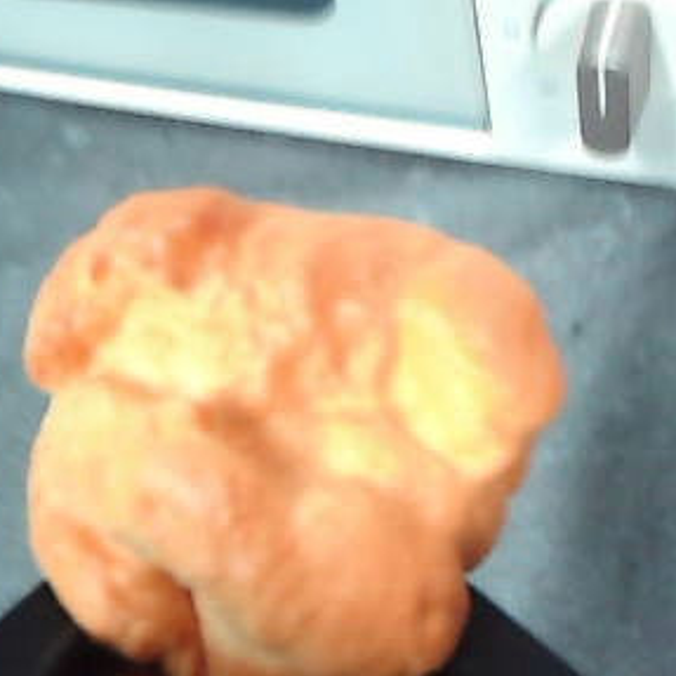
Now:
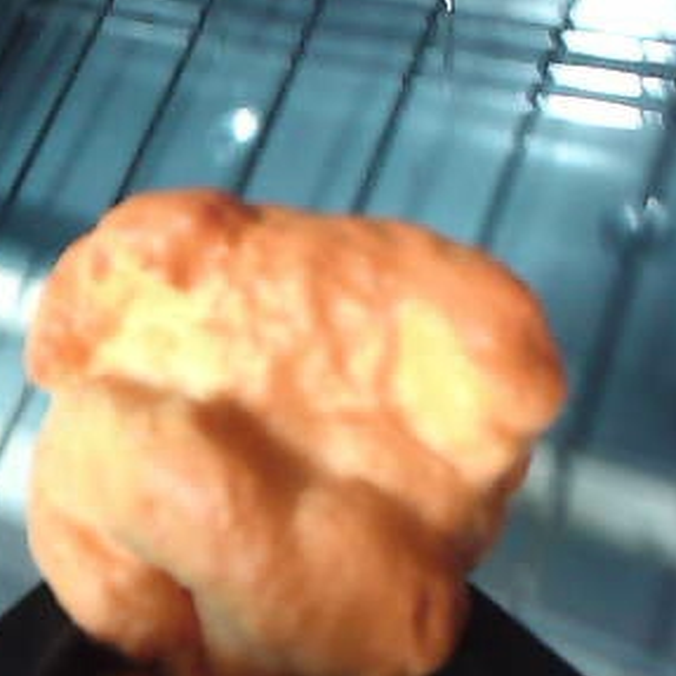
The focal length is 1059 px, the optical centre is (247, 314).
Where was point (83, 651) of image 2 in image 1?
on the gripper
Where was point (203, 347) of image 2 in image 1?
moved
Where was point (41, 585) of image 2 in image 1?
on the gripper
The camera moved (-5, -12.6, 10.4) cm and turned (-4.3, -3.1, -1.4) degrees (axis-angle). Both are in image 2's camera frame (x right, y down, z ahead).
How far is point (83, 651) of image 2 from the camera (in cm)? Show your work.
Match in image 1: it moves with the camera, so can't triangulate
Depth by eye ≈ 10.1 cm
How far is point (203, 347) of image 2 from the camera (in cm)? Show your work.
Match in image 1: it moved, so can't triangulate
Depth by eye ≈ 9.3 cm
